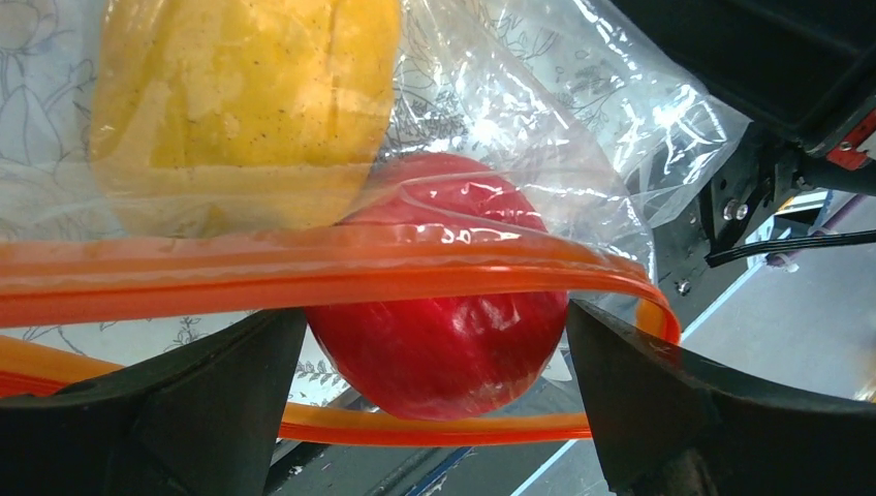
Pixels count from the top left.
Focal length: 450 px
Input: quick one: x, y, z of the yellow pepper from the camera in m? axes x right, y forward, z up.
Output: [-0.055, 0.126, 0.044]
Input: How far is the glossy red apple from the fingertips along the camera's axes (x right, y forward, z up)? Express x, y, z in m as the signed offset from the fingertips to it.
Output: [0.003, -0.031, -0.009]
